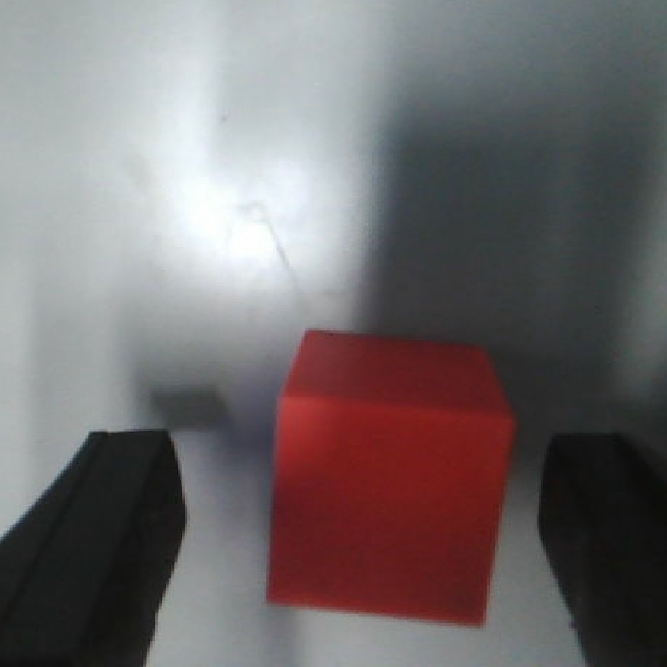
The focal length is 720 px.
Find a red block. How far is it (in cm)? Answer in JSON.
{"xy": [396, 429], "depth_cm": 10.7}
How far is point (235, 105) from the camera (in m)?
0.133
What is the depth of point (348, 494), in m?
0.109
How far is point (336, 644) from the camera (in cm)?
15.9
